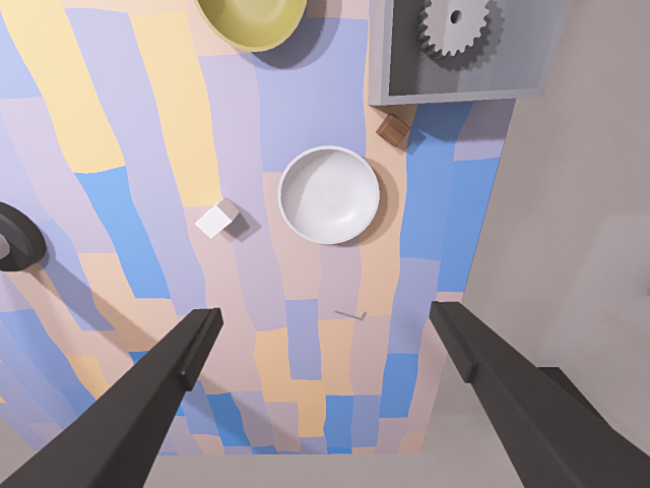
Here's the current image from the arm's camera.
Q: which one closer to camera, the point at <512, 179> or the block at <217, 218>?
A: The block at <217, 218>.
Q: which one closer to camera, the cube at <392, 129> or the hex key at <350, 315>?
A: The cube.
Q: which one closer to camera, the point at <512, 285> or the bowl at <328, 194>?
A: The bowl at <328, 194>.
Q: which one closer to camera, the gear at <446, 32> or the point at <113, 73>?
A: The gear at <446, 32>.
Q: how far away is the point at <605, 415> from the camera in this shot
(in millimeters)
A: 1892 mm.
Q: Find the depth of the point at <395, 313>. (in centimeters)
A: 38.7 cm.
